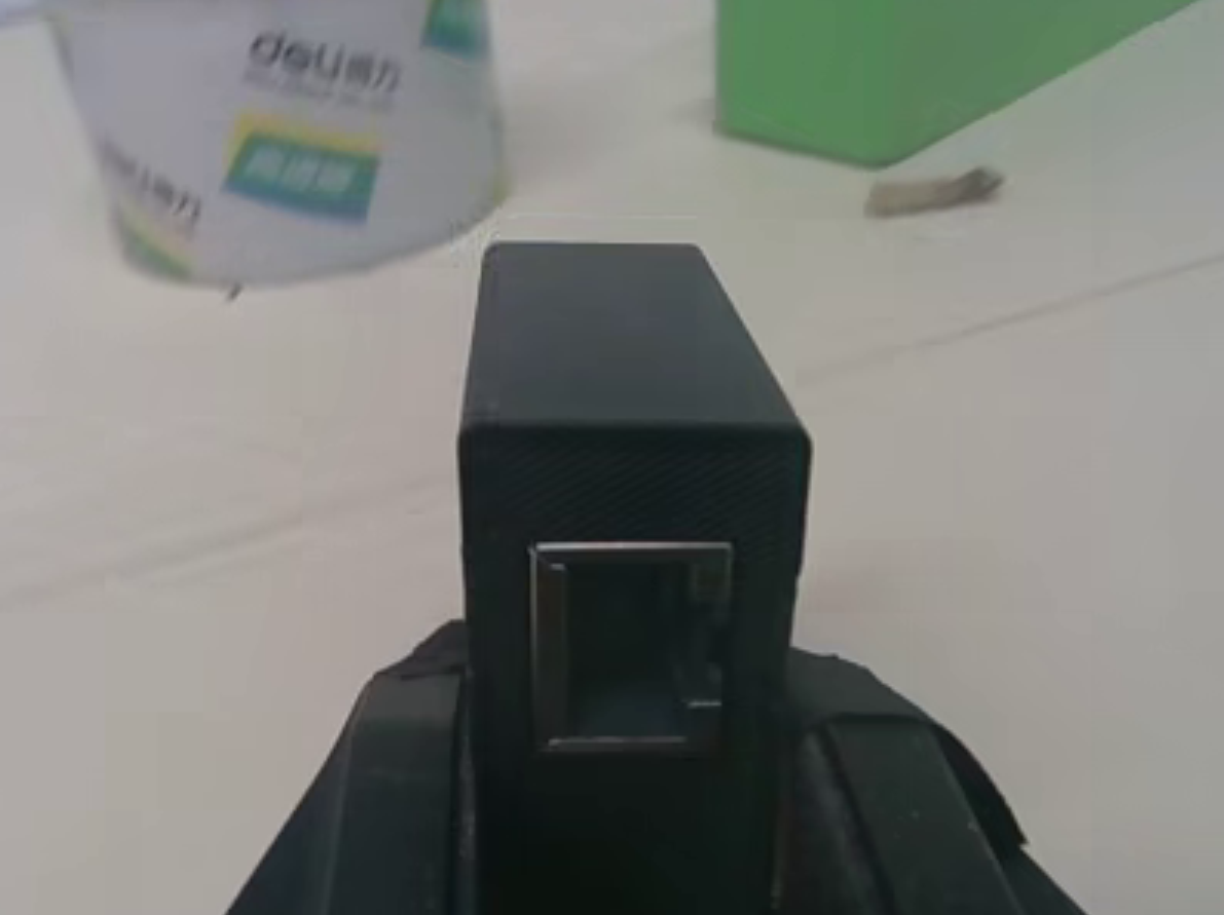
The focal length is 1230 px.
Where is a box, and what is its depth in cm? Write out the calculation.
Position in the image: (633, 534)
Endpoints: (470, 693), (781, 693)
Span in the image = 781 - 470 = 311 px
Real span ≈ 1.9 cm
Distance = focal length · real span / span in the image = 1230 · 1.9 / 311 = 7.5 cm
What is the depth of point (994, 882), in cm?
6.4
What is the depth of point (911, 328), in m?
0.228
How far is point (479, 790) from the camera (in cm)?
7.6
